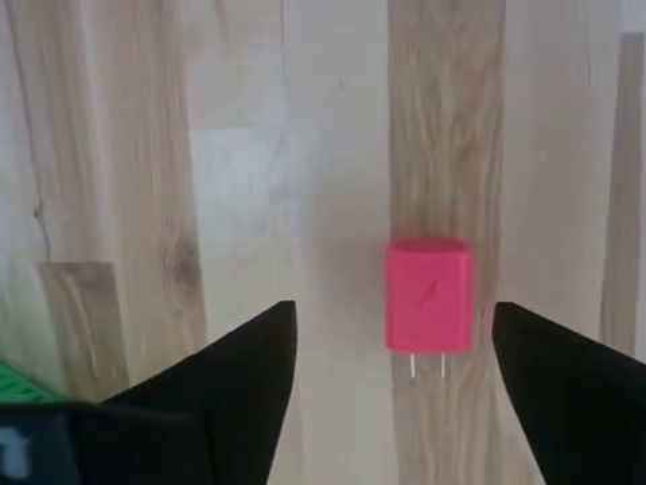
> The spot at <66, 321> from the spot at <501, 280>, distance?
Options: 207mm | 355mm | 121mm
207mm
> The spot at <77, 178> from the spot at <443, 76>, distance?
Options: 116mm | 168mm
168mm
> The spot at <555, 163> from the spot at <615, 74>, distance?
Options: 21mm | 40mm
40mm
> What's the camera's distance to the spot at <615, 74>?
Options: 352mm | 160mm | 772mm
160mm
